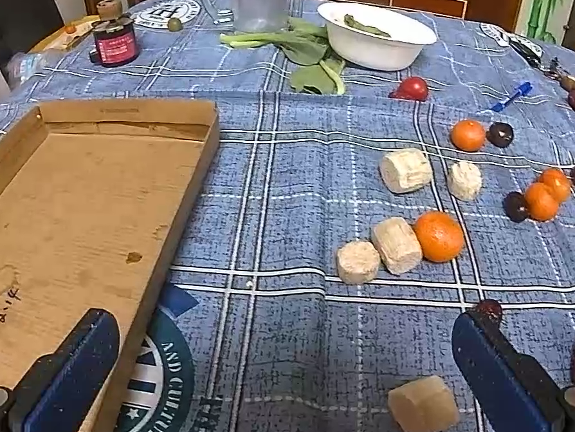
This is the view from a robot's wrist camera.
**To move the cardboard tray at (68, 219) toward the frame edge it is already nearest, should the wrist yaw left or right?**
right

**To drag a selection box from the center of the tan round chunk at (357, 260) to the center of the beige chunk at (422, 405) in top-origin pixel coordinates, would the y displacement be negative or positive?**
positive

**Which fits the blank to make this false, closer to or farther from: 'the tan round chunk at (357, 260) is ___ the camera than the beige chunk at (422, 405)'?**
closer to

